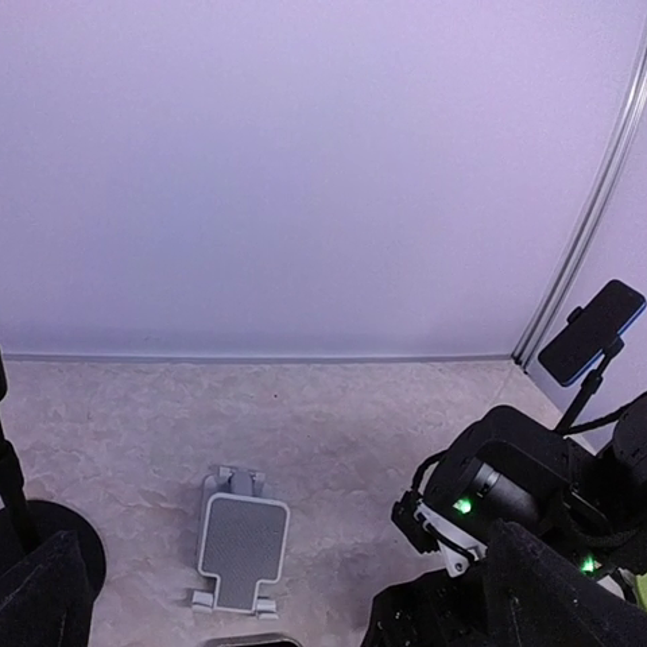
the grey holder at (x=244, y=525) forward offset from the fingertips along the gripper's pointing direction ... 18.0cm
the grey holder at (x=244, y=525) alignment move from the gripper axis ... left: 2.8cm, then down: 20.4cm
